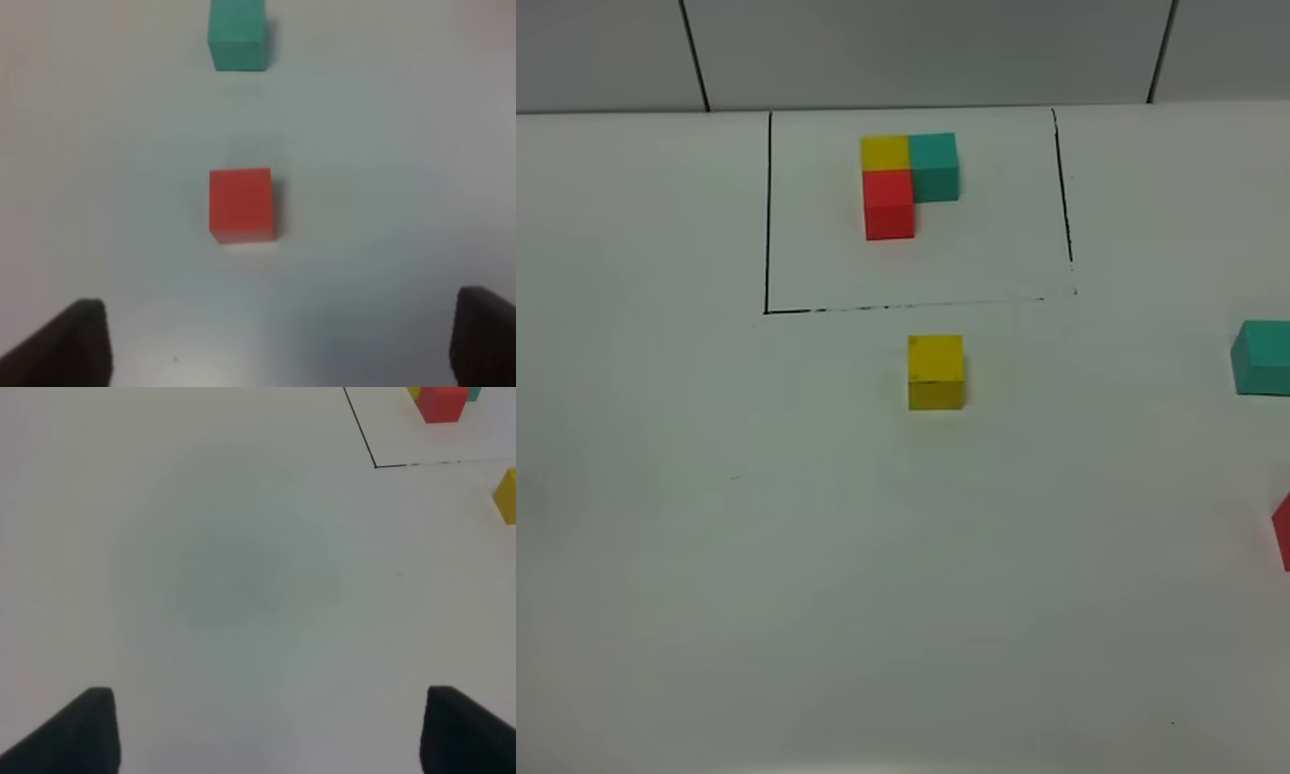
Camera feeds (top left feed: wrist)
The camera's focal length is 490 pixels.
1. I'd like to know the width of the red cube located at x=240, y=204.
4.0 centimeters
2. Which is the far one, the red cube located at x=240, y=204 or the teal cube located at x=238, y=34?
the teal cube
